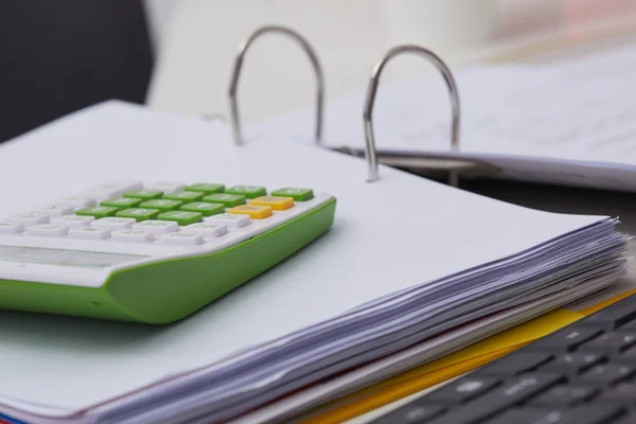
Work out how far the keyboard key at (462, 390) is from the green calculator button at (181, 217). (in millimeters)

122 mm

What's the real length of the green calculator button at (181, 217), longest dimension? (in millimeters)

14 mm

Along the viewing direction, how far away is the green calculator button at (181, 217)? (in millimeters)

442 mm

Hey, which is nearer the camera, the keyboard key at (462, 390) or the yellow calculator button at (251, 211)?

the keyboard key

